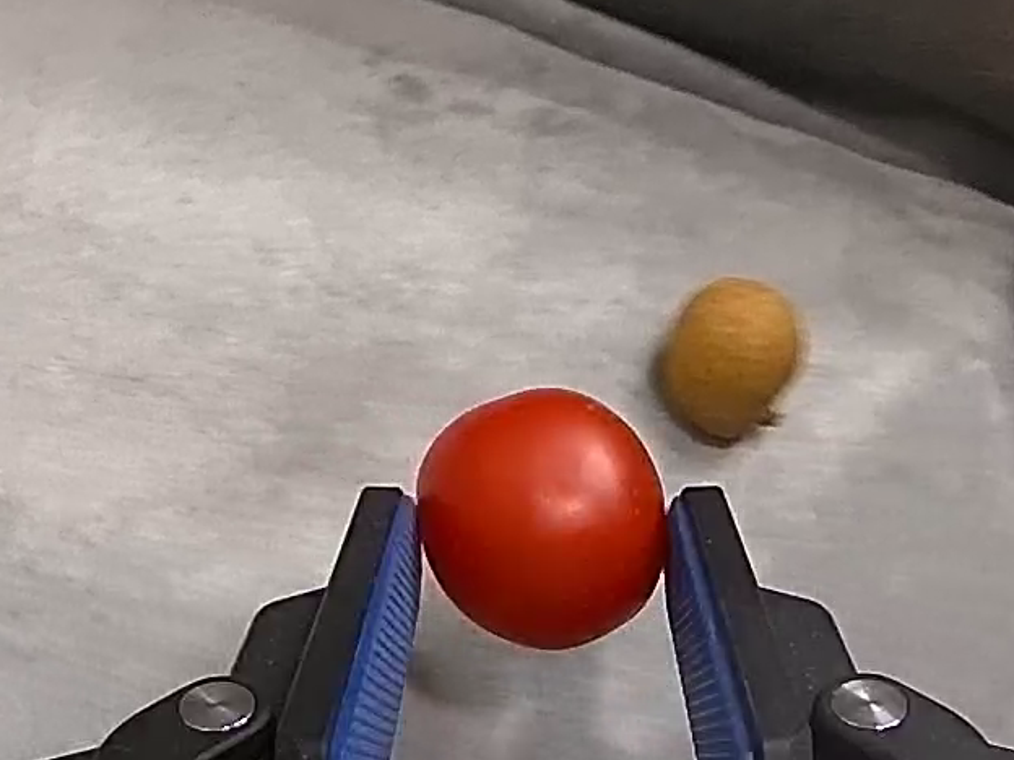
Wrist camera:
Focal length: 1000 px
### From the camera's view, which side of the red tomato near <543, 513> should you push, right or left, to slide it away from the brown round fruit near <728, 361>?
right

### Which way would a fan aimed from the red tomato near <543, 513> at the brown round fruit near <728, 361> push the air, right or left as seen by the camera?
right

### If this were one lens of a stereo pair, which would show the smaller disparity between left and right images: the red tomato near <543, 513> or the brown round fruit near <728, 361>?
the brown round fruit

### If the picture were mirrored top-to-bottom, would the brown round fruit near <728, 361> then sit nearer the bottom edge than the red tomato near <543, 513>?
yes

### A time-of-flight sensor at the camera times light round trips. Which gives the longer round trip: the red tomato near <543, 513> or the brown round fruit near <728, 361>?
the brown round fruit

